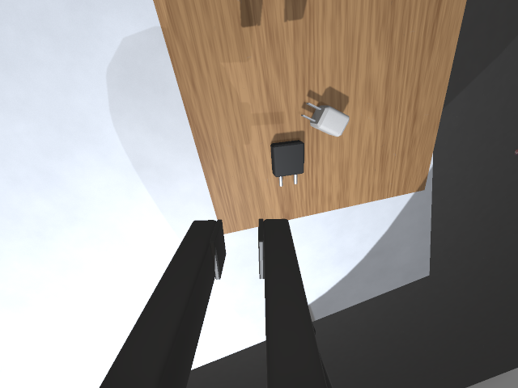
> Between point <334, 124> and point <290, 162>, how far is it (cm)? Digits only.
6.0
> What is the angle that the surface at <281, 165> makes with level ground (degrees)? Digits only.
0
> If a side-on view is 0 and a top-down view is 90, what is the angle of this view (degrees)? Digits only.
64
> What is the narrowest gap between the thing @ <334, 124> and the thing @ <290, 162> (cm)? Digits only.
2.0
